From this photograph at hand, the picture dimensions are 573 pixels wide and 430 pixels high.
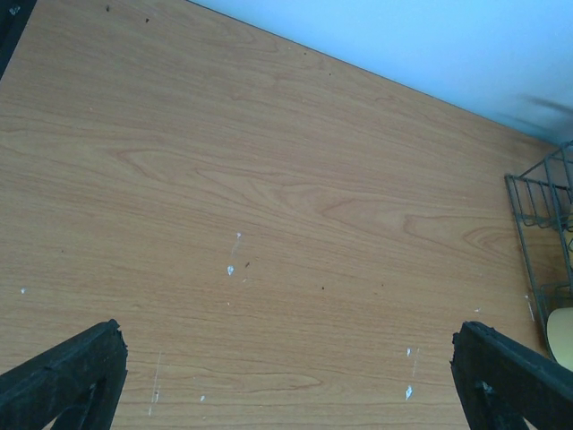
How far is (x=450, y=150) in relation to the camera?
47.4 centimetres

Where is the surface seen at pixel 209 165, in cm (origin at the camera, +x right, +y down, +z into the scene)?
(-7.2, -5.0, 34.3)

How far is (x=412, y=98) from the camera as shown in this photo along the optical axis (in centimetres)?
47.4

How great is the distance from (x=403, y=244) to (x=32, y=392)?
38.5 centimetres

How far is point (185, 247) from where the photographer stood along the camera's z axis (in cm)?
31.3

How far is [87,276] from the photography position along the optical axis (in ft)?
0.914

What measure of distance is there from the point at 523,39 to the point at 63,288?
0.532 metres

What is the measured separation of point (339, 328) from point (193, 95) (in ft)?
0.906

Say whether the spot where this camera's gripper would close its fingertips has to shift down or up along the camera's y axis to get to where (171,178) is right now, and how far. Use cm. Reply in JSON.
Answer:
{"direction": "up", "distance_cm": 6.9}

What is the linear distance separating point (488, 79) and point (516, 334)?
32.9 centimetres

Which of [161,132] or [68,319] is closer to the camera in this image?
[68,319]

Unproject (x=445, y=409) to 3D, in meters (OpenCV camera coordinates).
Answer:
(0.169, 0.202, 0.361)

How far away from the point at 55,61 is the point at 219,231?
0.215 meters

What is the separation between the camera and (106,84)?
0.327 meters

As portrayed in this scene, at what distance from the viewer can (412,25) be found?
39.5cm

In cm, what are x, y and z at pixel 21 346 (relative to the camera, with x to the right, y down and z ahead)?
(-19.0, 9.4, 25.1)

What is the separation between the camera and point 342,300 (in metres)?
0.354

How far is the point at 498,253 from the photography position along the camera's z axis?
0.452 meters

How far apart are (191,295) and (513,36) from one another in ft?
1.470

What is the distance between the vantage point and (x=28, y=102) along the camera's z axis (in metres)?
0.298

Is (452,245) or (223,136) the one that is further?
(452,245)

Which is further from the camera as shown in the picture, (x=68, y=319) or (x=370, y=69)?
(x=370, y=69)

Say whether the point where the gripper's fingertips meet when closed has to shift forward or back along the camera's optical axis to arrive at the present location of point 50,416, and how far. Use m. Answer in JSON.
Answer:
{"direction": "back", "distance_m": 0.028}

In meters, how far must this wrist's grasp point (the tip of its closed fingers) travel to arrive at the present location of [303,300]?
0.249

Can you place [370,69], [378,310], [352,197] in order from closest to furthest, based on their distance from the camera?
1. [378,310]
2. [352,197]
3. [370,69]

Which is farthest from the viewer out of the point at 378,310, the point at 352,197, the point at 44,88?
the point at 352,197

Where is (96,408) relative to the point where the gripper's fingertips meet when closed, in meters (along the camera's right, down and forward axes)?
(-0.046, 0.010, -0.013)
